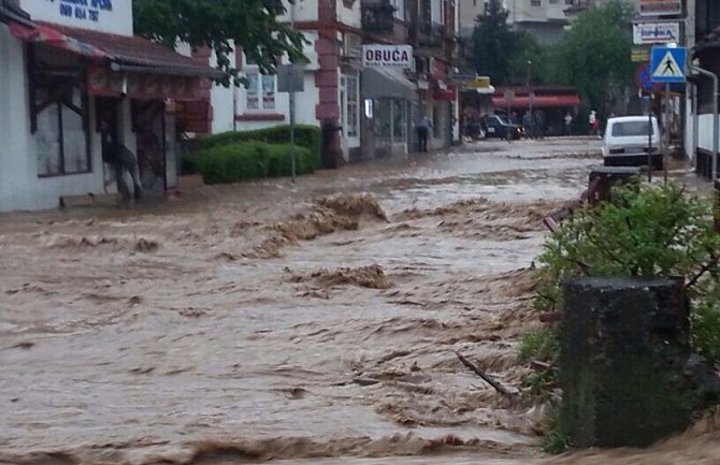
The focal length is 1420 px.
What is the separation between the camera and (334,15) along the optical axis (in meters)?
44.6

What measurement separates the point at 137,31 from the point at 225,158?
12.2ft

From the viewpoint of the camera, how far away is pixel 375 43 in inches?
2012

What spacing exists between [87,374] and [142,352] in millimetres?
915

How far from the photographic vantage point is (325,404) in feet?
28.6

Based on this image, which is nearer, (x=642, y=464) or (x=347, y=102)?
(x=642, y=464)

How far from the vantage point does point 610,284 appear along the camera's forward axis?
6.91 meters

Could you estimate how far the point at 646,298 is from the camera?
683 centimetres

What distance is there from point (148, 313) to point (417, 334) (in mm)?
2856

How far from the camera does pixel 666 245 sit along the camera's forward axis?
7.58 meters

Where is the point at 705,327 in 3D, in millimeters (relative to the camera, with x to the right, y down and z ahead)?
(1811, 496, 7461)

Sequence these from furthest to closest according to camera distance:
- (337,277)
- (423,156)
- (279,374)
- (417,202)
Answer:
(423,156)
(417,202)
(337,277)
(279,374)

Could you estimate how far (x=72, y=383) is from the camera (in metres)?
9.72

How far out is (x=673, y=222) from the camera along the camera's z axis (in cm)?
768

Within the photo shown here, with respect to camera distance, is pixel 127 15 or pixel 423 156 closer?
pixel 127 15

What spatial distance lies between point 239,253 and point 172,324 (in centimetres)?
485

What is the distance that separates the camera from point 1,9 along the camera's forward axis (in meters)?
22.4

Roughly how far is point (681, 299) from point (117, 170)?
21.2 metres

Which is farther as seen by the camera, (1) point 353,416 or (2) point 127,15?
(2) point 127,15

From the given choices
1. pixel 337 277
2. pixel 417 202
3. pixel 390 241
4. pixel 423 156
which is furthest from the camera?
pixel 423 156

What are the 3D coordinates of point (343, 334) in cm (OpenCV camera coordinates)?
(-14, 83, 1155)

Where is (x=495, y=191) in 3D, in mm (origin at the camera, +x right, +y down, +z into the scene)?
(2772, -833, 29031)

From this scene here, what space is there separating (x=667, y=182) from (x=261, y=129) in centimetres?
3373
